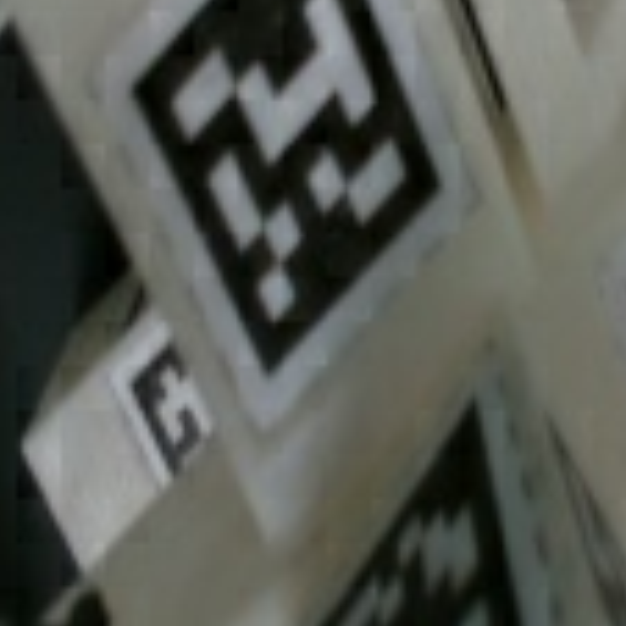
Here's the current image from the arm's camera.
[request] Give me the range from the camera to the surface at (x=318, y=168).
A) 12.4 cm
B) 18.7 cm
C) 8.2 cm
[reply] C
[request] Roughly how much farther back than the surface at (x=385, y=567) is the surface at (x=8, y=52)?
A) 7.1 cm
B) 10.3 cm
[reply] B
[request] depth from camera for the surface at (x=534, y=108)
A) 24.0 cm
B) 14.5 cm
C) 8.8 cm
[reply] C
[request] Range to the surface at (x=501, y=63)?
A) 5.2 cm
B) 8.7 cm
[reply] B
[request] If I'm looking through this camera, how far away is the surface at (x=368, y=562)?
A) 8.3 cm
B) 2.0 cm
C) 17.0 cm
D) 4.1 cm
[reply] A
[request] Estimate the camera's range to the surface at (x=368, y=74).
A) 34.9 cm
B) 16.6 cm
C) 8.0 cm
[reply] C
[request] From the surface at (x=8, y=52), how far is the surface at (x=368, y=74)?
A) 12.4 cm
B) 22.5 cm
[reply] A
